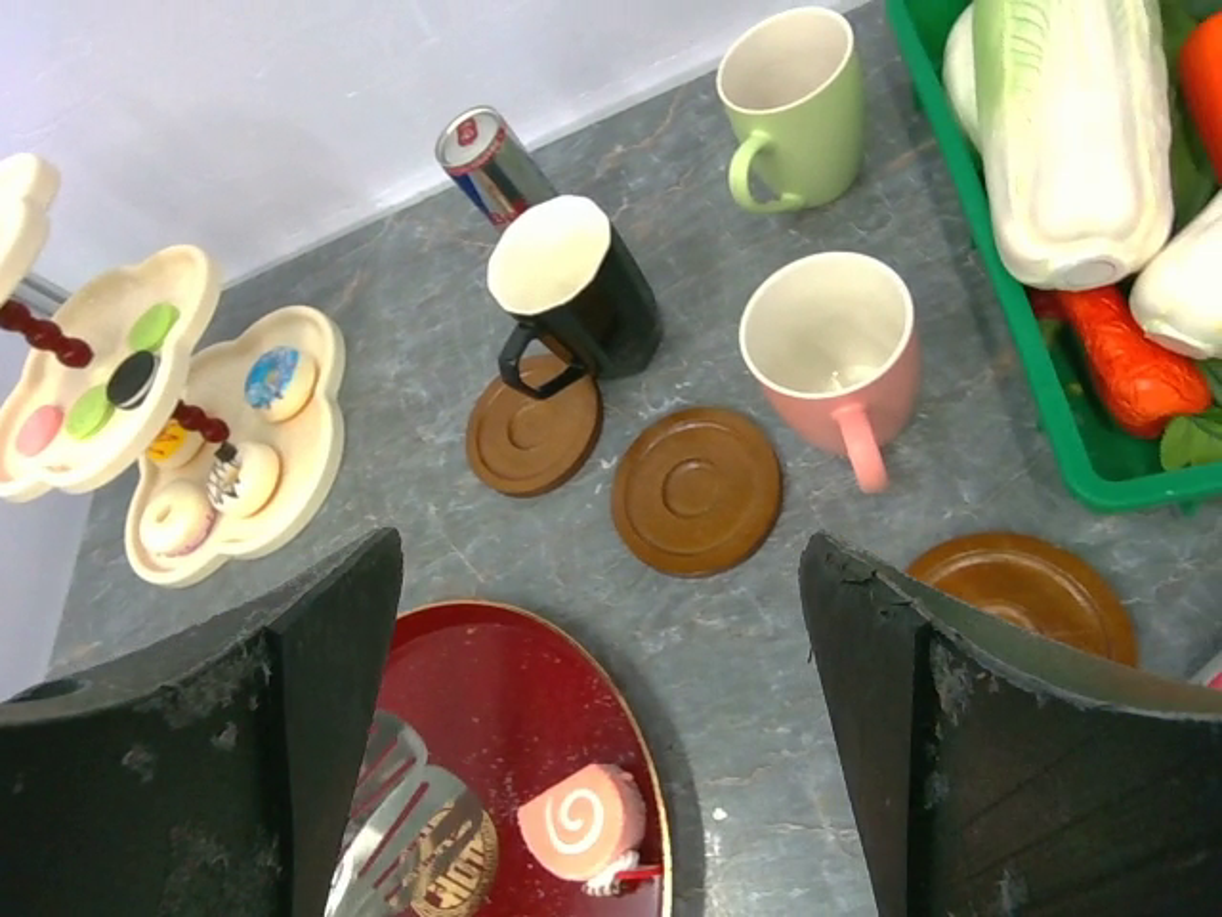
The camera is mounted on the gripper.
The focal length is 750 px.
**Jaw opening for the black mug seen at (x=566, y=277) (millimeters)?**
88

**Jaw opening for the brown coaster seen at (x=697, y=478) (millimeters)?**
107

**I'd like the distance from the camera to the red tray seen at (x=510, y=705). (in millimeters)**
465

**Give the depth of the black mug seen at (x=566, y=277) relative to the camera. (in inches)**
17.1

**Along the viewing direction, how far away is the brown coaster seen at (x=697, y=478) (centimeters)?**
46.7

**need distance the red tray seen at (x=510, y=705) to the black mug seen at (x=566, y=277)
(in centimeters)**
26.3

